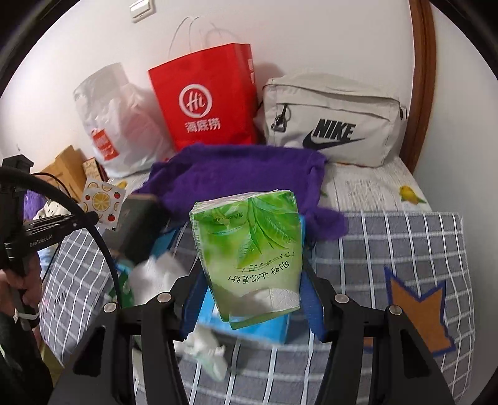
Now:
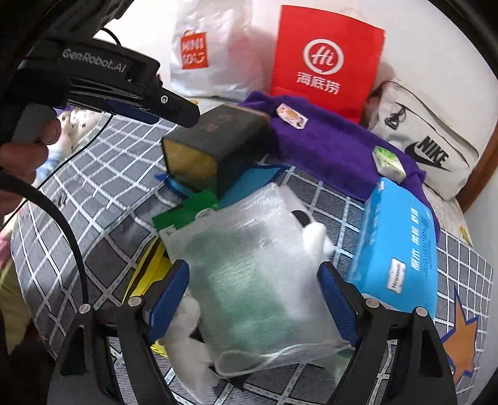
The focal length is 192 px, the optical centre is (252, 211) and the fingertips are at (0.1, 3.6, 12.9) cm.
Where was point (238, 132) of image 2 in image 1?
[132, 224]
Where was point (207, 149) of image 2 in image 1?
[114, 247]
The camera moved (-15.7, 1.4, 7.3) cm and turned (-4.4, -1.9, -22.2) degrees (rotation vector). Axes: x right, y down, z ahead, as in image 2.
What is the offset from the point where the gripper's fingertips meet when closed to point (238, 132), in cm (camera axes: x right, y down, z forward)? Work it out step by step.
Match in image 1: (132, 224)
Lens distortion: too large to triangulate
Depth ≈ 19.2 cm
Right of the camera ≈ -1.5 cm
Down from the camera ≈ -8.5 cm
Offset = (right, down, depth) - fingertips = (-1.5, -8.5, 19.2) - (0.1, 3.6, 12.9) = (-1.6, -12.1, 6.3) cm
Between the fingers? no
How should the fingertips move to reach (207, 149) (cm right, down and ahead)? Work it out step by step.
Match in image 1: (114, 247)
Lens distortion: too large to triangulate
Depth ≈ 16.7 cm
Right of the camera ≈ -4.2 cm
Down from the camera ≈ -5.8 cm
Offset = (right, down, depth) - fingertips = (-4.2, -5.8, 16.7) - (0.1, 3.6, 12.9) = (-4.3, -9.4, 3.8) cm
Between the fingers? no
